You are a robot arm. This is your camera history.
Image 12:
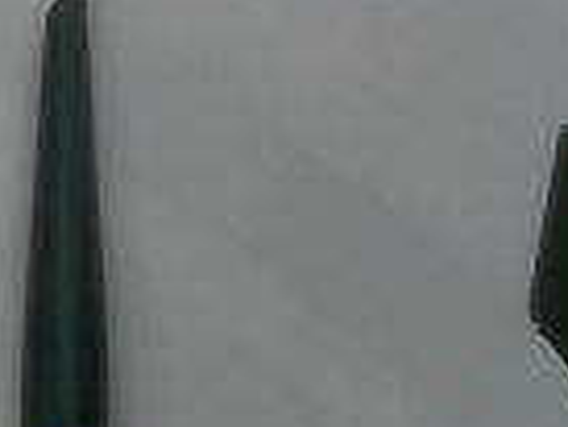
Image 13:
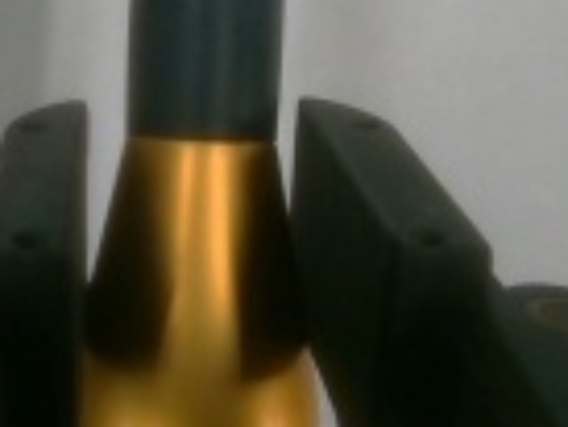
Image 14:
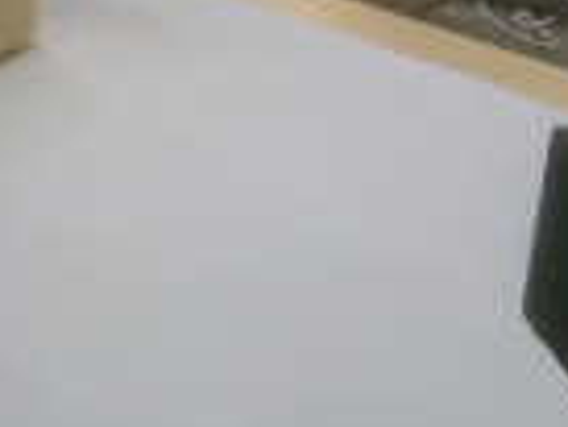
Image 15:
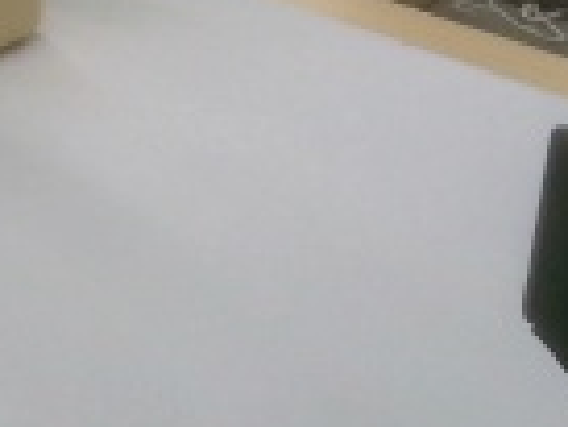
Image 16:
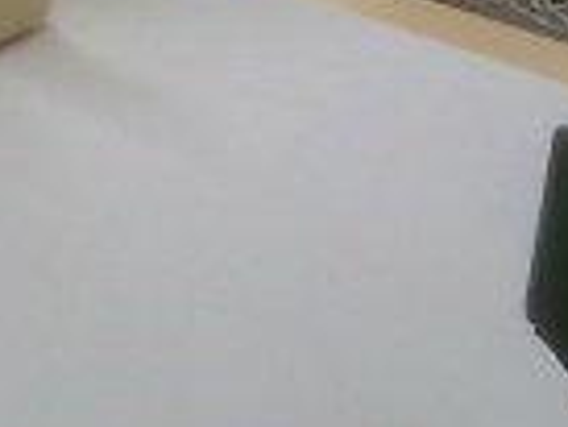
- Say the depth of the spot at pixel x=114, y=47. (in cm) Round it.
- approx. 46cm
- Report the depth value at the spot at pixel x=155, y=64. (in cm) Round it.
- approx. 45cm
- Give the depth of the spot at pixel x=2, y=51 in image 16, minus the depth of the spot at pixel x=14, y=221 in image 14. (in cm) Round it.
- 9cm
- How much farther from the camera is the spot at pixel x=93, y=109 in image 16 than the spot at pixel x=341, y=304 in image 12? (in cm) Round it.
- 21cm
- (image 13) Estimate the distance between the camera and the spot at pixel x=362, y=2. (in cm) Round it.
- approx. 19cm
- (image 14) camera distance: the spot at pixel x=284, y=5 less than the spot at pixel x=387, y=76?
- no
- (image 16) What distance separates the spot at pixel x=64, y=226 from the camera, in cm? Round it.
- approx. 34cm
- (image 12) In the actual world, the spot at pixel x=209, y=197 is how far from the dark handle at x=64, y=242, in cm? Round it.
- approx. 3cm
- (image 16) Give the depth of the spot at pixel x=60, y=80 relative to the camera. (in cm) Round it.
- approx. 42cm
